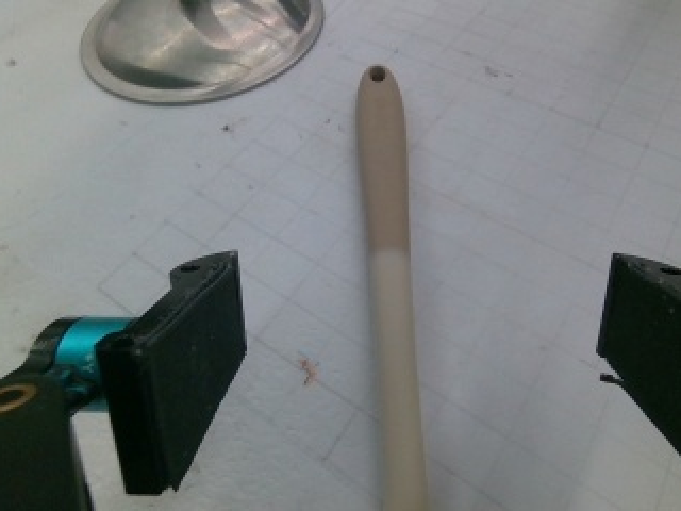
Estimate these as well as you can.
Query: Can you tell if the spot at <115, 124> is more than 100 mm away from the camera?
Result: Yes.
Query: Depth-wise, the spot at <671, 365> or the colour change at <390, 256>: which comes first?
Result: The spot at <671, 365>.
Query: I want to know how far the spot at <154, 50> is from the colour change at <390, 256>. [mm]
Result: 197 mm.
